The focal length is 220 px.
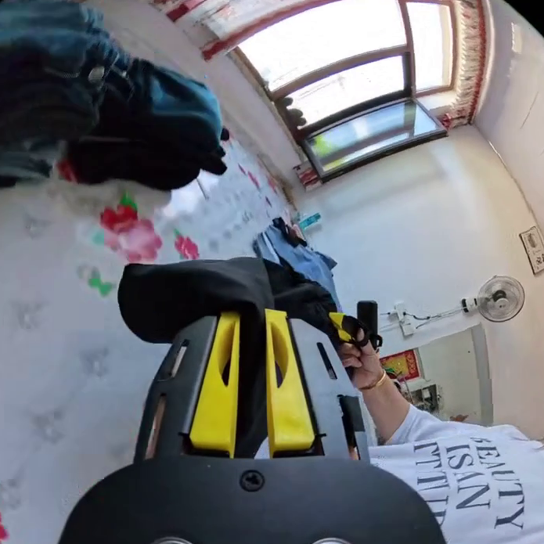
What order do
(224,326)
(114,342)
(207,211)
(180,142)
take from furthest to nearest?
(207,211)
(180,142)
(114,342)
(224,326)

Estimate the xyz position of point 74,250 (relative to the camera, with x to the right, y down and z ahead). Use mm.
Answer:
(-280, -45, 240)

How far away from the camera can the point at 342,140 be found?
1820 mm

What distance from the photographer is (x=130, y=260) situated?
12.94 inches

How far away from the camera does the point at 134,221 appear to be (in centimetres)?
36.9

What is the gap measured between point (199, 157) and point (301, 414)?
0.49 metres

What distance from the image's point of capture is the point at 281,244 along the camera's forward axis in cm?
109.9

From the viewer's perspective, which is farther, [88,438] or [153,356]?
[153,356]

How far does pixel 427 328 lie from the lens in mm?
1564

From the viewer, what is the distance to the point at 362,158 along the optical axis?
1684 mm

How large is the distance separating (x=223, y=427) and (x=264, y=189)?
1529 millimetres

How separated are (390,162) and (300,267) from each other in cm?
157.2

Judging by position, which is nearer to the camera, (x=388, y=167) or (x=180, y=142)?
(x=180, y=142)

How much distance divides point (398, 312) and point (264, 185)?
146.1 cm

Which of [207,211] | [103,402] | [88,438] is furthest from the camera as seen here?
[207,211]

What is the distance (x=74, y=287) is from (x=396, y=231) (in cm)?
208.5

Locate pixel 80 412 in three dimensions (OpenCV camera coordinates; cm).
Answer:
(-22.2, 15.2, 15.6)

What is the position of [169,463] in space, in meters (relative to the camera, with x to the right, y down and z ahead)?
(-0.026, 0.049, 0.039)

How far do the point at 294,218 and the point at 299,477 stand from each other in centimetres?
197.3

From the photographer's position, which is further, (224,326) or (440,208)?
(440,208)

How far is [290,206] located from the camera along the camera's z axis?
82.69 inches

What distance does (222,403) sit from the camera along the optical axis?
2.52 inches

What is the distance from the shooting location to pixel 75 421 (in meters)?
0.14
